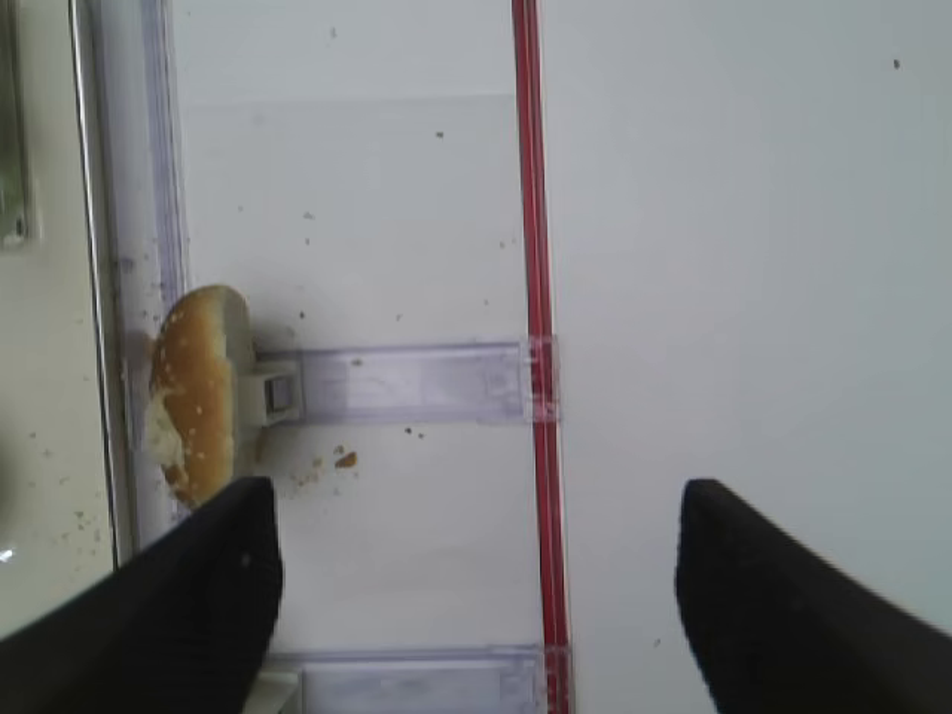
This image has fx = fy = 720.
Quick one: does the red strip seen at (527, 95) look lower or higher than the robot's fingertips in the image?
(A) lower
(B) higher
B
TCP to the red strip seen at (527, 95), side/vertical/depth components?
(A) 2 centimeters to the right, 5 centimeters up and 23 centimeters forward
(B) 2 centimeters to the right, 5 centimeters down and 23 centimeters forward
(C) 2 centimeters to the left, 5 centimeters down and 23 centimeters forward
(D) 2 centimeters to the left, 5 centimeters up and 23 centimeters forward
A
